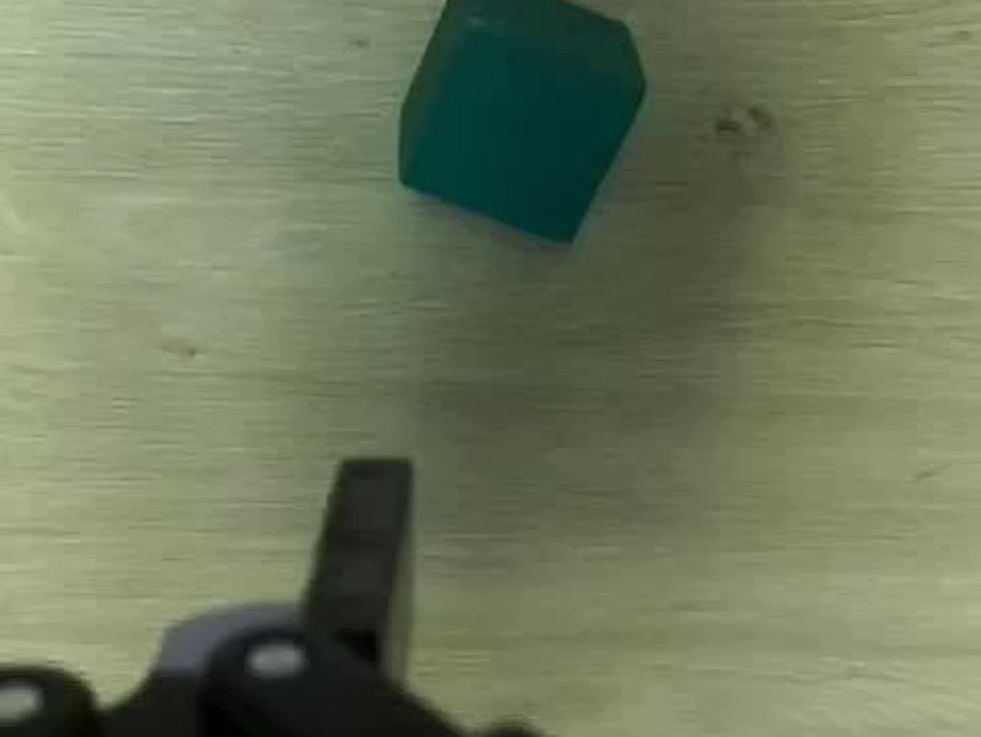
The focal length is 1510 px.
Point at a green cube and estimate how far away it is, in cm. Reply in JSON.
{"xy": [522, 101], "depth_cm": 38.5}
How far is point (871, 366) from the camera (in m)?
0.488
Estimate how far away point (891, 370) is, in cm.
48.9
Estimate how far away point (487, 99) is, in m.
0.384
